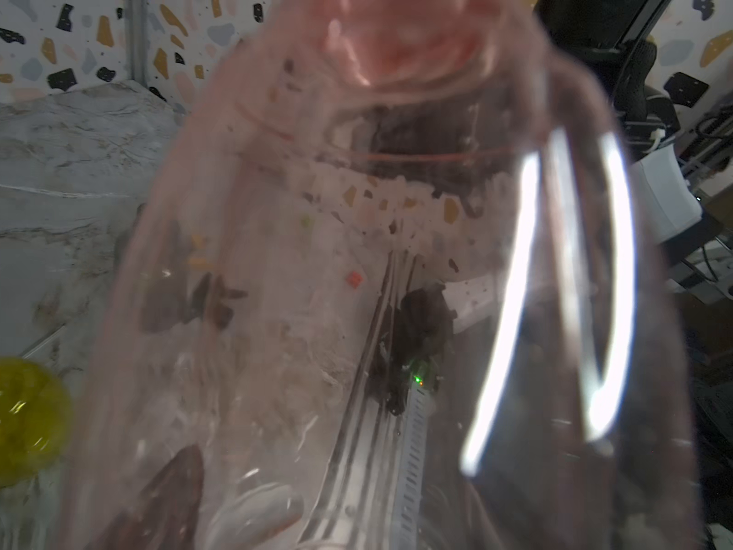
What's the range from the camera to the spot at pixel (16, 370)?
About 8.3 inches from the camera.
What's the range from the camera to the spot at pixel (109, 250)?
About 16.0 inches from the camera.
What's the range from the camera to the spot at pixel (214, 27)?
About 24.8 inches from the camera.
